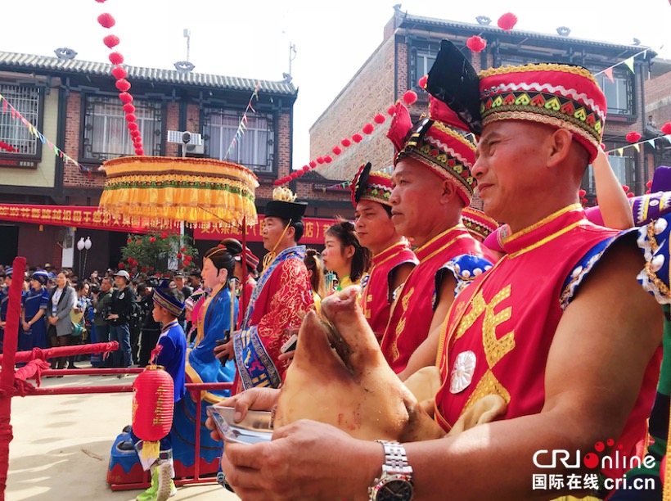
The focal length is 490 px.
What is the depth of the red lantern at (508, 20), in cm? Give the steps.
Edges: (497, 21), (517, 21)
True size ≈ 15.0 cm
Size in the image = 517 − 497 = 20 px
Depth = focal length × true size / size in the image = 490 × 15.0 / 20 = 367.5 cm
